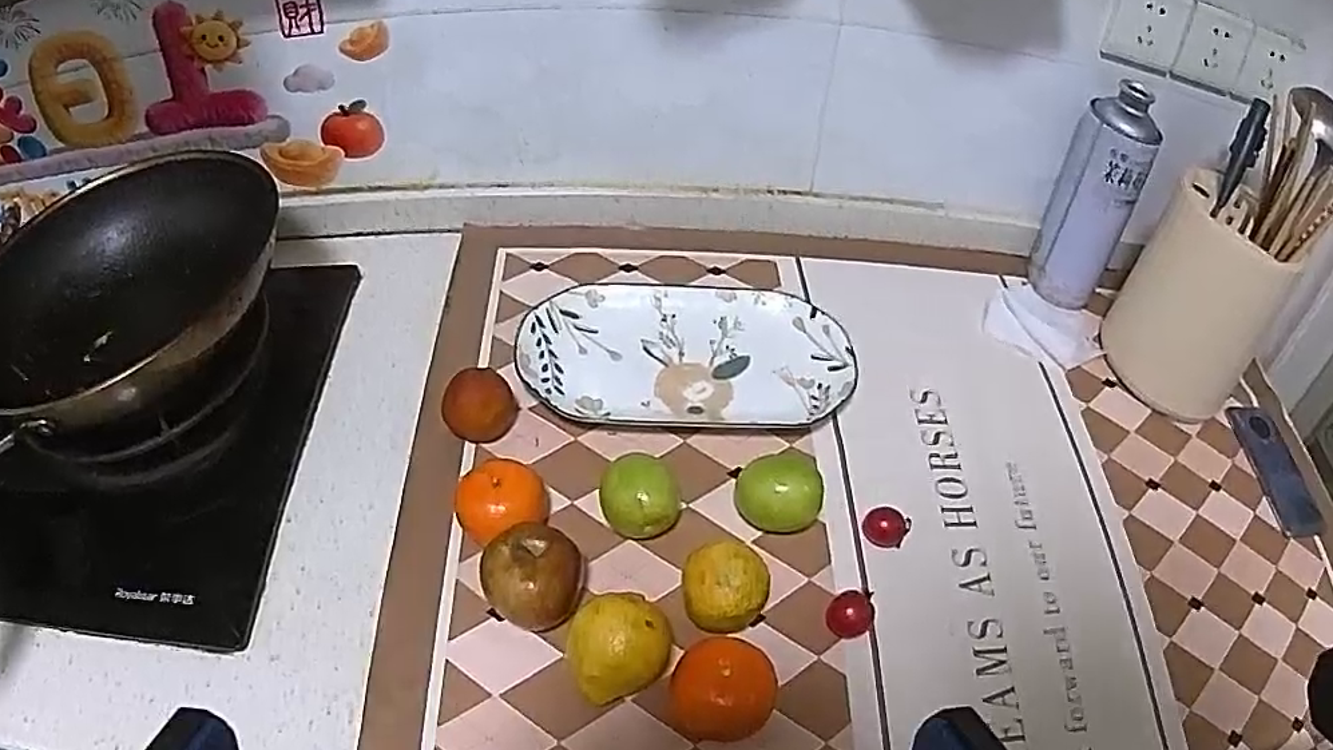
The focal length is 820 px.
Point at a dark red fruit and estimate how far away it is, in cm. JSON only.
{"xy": [479, 403], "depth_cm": 60.4}
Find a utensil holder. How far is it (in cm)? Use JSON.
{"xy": [1187, 313], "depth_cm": 56.9}
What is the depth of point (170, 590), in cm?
55.0
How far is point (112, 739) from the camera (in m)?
0.485
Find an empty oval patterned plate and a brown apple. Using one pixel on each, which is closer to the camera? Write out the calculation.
Empty oval patterned plate: pixel (685, 356), depth ~ 67.5 cm
Brown apple: pixel (532, 574), depth ~ 50.0 cm
Compare the depths: 50.0 < 67.5
Answer: brown apple
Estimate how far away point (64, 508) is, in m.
0.595
